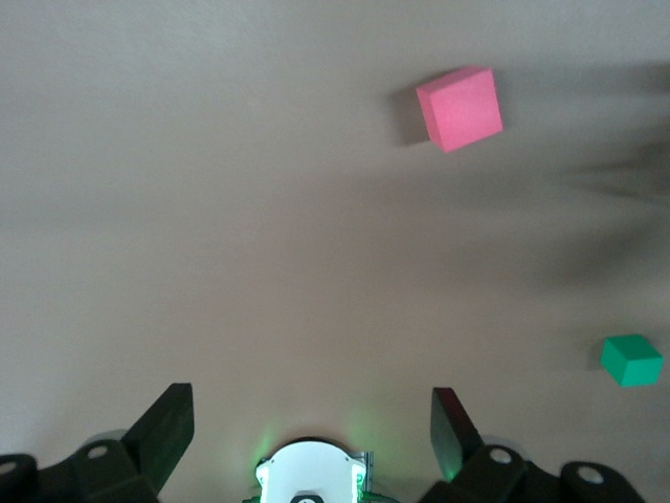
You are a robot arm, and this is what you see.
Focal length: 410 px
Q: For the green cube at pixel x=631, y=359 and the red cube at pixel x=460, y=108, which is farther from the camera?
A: the green cube
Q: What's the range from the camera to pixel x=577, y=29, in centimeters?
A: 40.6 centimeters
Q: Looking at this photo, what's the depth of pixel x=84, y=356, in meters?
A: 0.582 meters
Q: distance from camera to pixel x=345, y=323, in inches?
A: 22.3 inches
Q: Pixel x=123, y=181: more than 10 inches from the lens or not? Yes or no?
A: yes
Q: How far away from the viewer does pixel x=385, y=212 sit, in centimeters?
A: 49.2 centimeters
